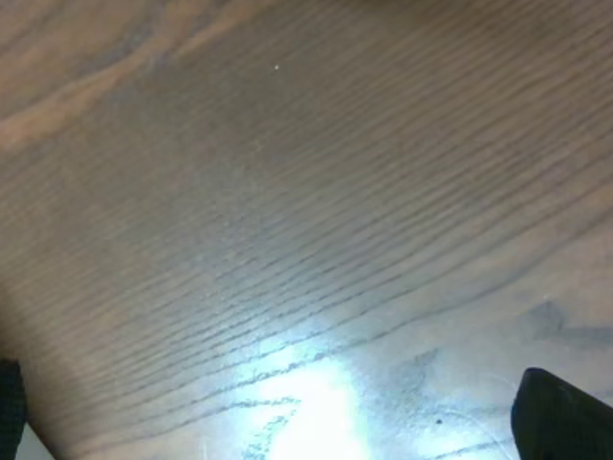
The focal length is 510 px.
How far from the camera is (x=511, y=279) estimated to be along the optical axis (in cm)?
24.6

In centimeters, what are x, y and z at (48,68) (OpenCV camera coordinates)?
(-12.8, -8.0, 24.1)

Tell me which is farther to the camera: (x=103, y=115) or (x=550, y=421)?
(x=103, y=115)

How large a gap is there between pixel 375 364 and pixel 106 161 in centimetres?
16.8

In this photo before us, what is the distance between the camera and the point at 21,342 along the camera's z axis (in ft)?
0.886

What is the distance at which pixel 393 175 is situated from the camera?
0.241m

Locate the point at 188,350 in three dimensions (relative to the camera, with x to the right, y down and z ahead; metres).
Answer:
(-0.062, 0.063, 0.264)

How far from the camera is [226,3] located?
0.757ft

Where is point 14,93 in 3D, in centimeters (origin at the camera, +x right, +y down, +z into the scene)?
(-14.8, -6.9, 24.4)

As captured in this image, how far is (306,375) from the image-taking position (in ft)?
0.861

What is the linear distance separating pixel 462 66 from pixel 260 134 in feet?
0.311

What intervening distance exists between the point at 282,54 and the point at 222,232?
0.089 m

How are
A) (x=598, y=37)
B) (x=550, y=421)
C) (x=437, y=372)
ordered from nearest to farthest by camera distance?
1. (x=550, y=421)
2. (x=598, y=37)
3. (x=437, y=372)

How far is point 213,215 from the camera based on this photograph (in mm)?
250

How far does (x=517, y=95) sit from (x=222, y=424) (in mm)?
216

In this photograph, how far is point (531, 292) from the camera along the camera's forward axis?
247 millimetres

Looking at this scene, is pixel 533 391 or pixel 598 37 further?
pixel 598 37

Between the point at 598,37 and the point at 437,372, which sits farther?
the point at 437,372

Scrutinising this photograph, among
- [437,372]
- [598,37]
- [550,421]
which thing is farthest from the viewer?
[437,372]

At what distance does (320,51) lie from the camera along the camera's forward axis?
9.15 inches

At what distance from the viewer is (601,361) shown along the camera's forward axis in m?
0.251

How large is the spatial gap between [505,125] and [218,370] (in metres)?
0.183

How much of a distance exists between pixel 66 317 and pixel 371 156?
0.180m
